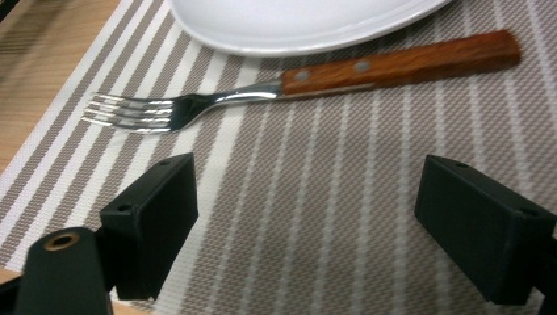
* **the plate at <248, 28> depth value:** 16.3 cm.
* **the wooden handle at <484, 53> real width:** 1.4 cm.
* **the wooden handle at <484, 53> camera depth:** 11.3 cm.
